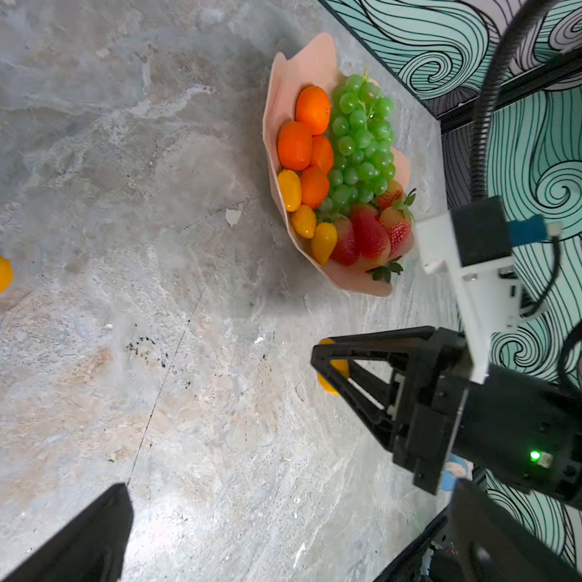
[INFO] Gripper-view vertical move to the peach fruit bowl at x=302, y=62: up
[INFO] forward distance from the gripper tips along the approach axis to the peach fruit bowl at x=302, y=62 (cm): 33.0
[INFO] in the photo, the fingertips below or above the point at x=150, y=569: above
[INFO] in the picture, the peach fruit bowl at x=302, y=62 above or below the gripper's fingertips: above
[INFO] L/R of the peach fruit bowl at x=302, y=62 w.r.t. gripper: right
